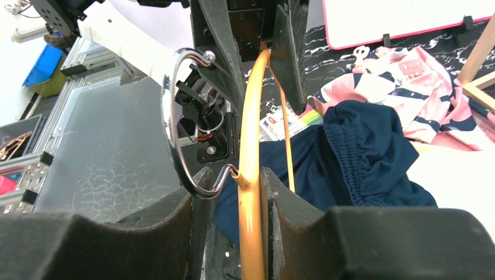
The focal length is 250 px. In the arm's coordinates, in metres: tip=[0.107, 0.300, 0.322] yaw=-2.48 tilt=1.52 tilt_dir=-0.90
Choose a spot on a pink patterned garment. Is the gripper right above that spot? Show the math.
Pink patterned garment: pixel (399, 79)
Where the gripper would land: (290, 269)
Error right in the picture ≈ 0.242 m
Error up in the picture ≈ 0.289 m
Picture right, in the arm's axes = (cos(yaw), sin(yaw)) = (cos(-2.48), sin(-2.48)) = (-0.789, -0.614)
Picture up, in the arm's axes = (-sin(yaw), cos(yaw)) = (0.614, -0.789)
Move = error right × picture right + error up × picture up = 0.242 × (-0.789, -0.614) + 0.289 × (0.614, -0.789) = (-0.013, -0.377) m
Target = tip + move = (0.107, 0.300) + (-0.013, -0.377) = (0.094, -0.077) m
Length of the move = √((-0.013)² + (-0.377)²) = 0.377 m
Lined up (within 0.02 m)? 0.377 ≥ 0.02, so no
